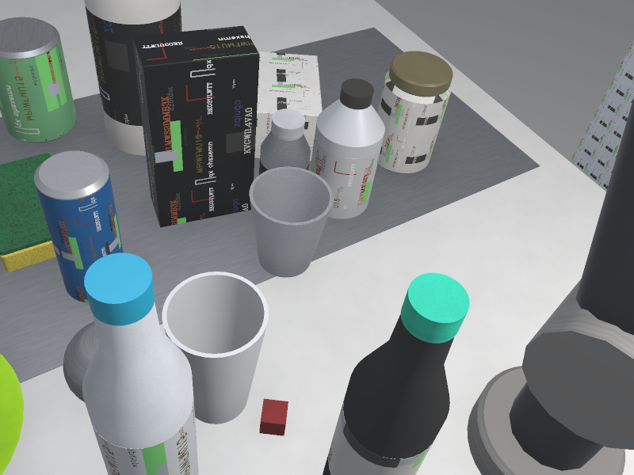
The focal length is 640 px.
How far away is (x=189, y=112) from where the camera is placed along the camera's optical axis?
21.14 inches

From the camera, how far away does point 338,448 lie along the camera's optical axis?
1.340 ft

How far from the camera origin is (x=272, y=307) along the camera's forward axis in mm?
575

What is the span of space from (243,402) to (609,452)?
0.906 ft

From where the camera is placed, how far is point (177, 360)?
34.9cm

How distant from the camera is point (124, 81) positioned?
623mm

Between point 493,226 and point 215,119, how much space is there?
0.315 meters

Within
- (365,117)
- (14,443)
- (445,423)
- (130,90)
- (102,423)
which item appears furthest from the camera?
(130,90)

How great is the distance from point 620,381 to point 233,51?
0.369 m

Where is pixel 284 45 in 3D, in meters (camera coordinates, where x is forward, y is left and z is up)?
(0.873, 0.045, 0.263)

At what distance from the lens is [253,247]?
620mm

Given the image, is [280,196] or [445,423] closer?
[445,423]

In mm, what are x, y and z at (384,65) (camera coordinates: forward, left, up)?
(866, -92, 234)

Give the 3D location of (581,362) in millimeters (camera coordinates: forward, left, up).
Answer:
(368, -152, -72)

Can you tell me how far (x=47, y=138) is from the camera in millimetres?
682

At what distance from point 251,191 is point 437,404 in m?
0.271

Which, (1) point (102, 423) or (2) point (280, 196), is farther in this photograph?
(2) point (280, 196)

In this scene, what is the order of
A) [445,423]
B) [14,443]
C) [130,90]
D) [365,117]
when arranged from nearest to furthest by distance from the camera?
[14,443] < [445,423] < [365,117] < [130,90]

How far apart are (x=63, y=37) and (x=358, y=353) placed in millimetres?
582

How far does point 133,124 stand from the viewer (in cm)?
66.1

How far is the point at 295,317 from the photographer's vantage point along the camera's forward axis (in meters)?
0.571

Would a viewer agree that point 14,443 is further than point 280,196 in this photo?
No

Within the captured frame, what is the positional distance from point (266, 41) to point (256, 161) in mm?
252
